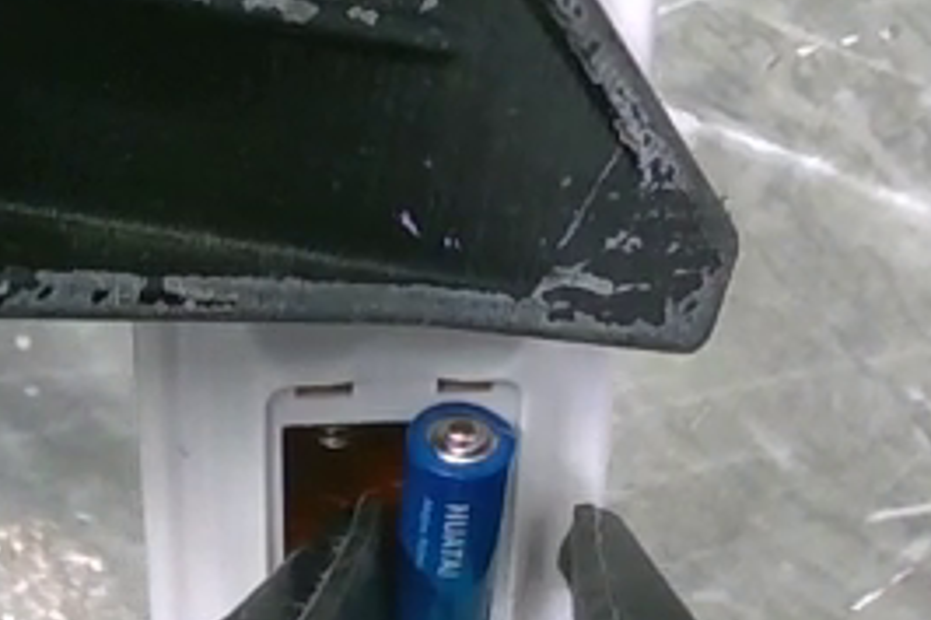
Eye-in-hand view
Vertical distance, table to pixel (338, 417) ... 6.6 in
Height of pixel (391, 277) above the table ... 7.4 in
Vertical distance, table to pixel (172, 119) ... 7.8 in
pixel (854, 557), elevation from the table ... 0.0 in
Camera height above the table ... 11.8 in
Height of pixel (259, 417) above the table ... 6.7 in
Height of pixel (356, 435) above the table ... 6.6 in
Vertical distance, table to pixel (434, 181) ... 7.5 in
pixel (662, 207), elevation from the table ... 7.3 in
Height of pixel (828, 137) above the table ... 0.0 in
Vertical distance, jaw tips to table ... 5.9 in
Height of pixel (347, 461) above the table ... 6.5 in
